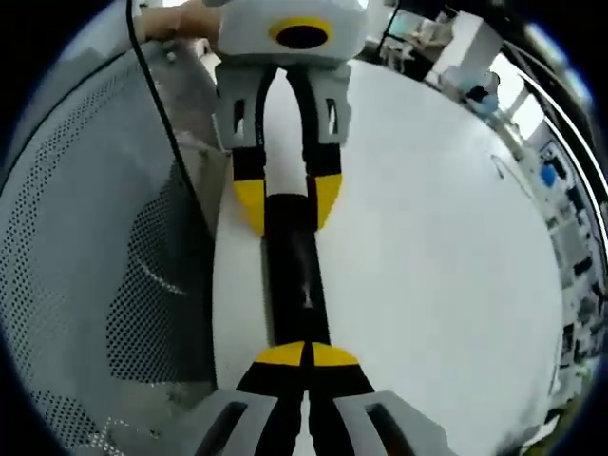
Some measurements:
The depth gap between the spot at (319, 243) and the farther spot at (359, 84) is 16.3 centimetres.
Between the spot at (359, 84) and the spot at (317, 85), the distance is 35.8 centimetres.
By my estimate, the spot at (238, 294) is 14.2 centimetres from the camera.
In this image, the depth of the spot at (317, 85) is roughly 10.5 centimetres.
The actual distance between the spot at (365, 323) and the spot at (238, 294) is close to 10.1 centimetres.
